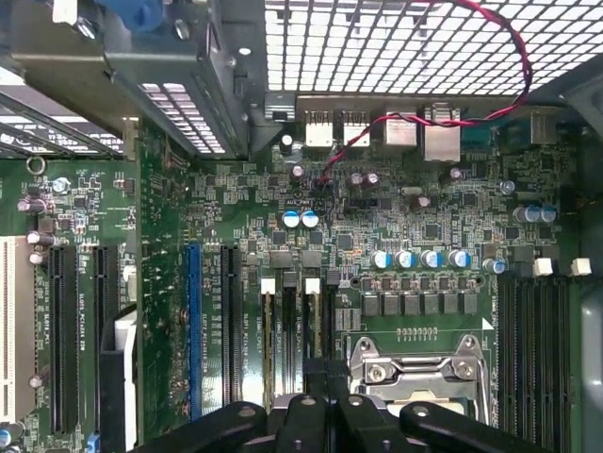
### What's the depth to the surface at [350, 215] in inches? Format: JSON
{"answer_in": 7.6}

### How far back from the lens is the surface at [240, 296] in inches? Format: JSON
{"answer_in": 7.2}

### Point to a socket, then give the depth in inches. Format: JSON
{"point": [423, 378], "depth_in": 7.4}

